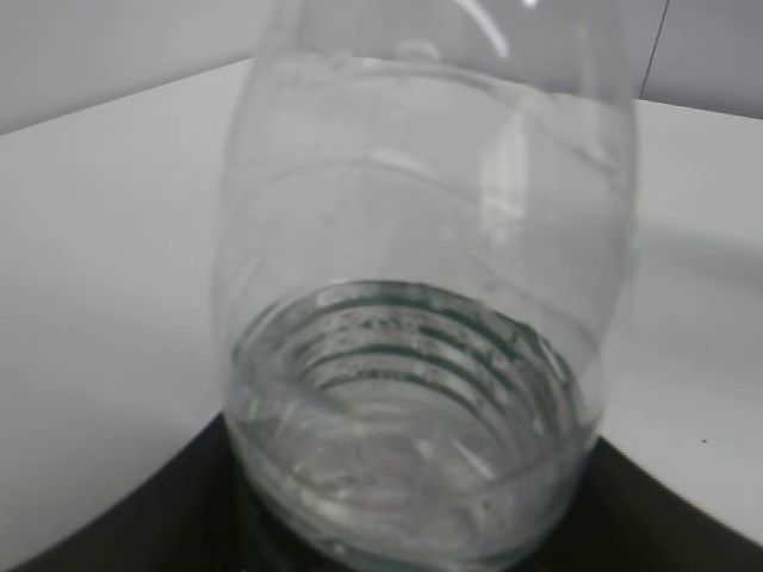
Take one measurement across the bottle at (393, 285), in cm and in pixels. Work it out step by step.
True span ≈ 18.1 cm
Edges: (213, 285), (620, 285)
Apparent span = 620 - 213 = 407 px
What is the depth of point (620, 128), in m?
0.440
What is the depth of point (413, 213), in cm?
31.2
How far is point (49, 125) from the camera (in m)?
0.399
